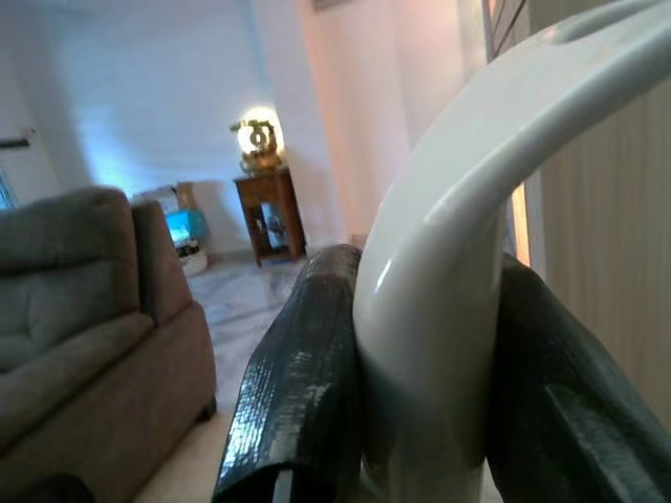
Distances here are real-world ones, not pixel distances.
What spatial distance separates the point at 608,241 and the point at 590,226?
51 millimetres

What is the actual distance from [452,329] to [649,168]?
1.018 meters

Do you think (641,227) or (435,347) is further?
(641,227)

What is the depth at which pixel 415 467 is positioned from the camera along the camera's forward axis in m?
0.069

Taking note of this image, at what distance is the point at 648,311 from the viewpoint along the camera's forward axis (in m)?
0.959

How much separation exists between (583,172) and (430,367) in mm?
984

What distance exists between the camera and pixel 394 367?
0.060 metres

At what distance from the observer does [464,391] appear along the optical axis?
2.46 inches

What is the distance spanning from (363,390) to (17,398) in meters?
1.147

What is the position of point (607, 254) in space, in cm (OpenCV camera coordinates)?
(59.6, 2.0, 93.6)

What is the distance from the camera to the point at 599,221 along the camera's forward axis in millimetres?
914

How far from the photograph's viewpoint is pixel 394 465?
0.069 meters

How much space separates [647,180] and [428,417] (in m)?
1.020

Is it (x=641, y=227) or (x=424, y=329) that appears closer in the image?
(x=424, y=329)

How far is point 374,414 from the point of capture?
2.55 inches

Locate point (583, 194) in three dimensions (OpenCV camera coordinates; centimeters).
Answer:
(52.4, -10.7, 90.3)

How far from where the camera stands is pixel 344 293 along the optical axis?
0.221 feet

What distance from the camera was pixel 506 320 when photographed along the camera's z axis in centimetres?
6.3

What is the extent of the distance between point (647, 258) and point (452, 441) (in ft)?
3.499

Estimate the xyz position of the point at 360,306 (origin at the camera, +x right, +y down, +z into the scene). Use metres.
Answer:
(0.003, 0.009, 0.061)
